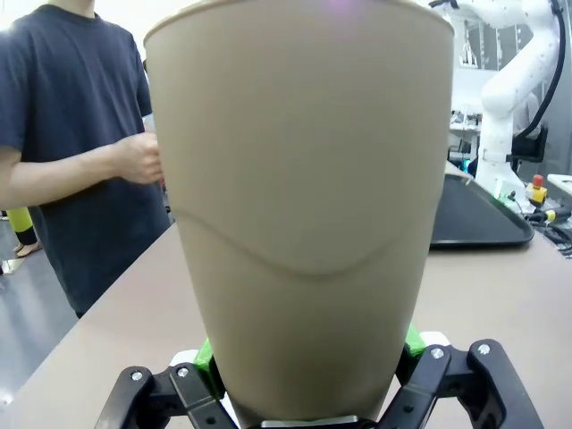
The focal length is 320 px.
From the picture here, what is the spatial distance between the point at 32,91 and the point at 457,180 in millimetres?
847

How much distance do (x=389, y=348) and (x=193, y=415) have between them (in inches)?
2.25

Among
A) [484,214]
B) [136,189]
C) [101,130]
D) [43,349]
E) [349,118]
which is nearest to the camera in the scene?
[349,118]

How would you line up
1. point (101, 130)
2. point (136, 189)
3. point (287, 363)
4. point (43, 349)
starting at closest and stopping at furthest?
point (287, 363) → point (101, 130) → point (136, 189) → point (43, 349)

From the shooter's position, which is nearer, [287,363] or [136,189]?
[287,363]

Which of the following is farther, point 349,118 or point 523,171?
point 523,171

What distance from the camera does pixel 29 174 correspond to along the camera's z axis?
405 mm

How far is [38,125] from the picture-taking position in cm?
41.8

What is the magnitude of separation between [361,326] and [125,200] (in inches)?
23.93

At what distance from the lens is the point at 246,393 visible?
0.292 ft

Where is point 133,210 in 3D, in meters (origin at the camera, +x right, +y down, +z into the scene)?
(-0.300, -0.013, 0.603)

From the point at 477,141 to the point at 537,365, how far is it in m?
2.571

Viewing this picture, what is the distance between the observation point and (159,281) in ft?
1.143

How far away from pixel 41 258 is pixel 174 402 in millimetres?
2845

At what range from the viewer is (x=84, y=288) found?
541mm

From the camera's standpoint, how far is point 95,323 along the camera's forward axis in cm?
27.7

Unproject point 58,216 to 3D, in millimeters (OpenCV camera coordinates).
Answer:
(-407, 0, 489)

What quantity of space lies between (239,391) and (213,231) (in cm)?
5.8

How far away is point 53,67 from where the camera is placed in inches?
16.06

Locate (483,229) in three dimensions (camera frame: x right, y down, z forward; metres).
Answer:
(0.300, 0.019, 0.424)

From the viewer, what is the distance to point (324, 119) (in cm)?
5.0

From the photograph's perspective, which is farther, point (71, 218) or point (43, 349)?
point (43, 349)

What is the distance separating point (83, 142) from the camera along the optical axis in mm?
487
